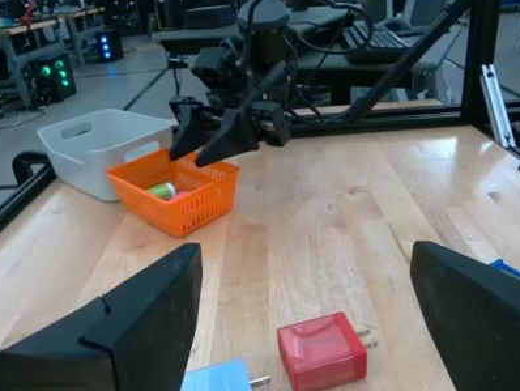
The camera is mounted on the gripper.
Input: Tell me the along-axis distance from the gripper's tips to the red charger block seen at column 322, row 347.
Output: 0.148 metres
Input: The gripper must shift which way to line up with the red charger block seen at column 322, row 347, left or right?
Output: right
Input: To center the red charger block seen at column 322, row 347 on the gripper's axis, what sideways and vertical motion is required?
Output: 0.029 metres right, then 0.159 metres down
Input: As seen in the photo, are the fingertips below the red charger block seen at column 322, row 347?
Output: no
